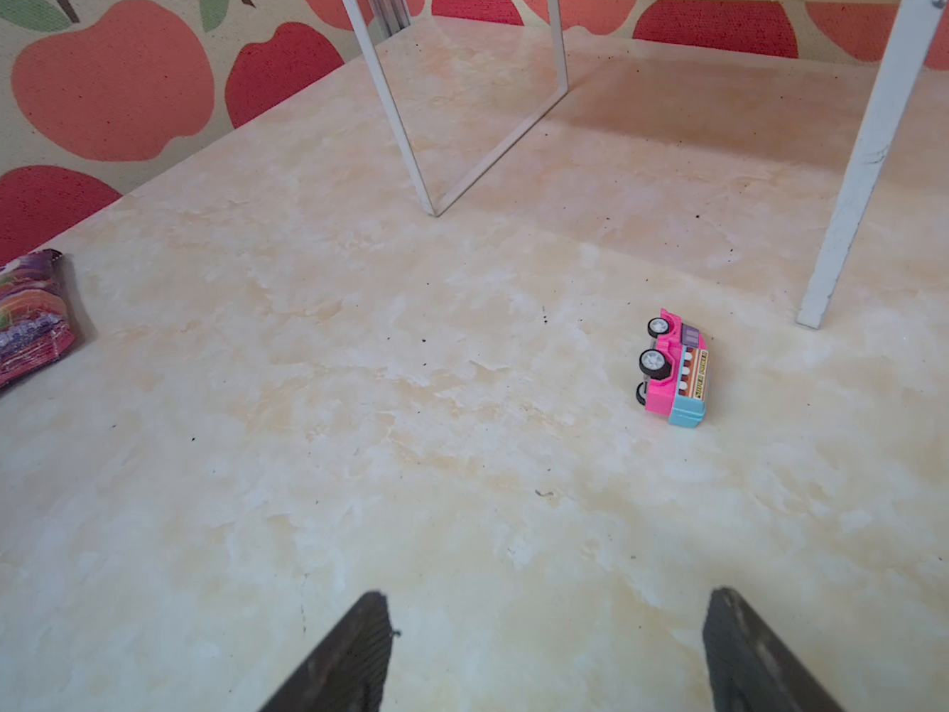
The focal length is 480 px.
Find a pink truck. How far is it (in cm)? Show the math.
Location: (675, 364)
Endpoints: (668, 420), (679, 318)
Apparent size = sqrt((679 - 668)**2 + (420 - 318)**2) = 103 px
Actual size ~ 4.9 cm
Distance = focal length * actual size / apparent size = 480 * 4.9 / 103 = 22.8 cm
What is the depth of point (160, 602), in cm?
23.4
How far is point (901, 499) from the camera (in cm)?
20.4
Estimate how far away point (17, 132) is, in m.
0.486
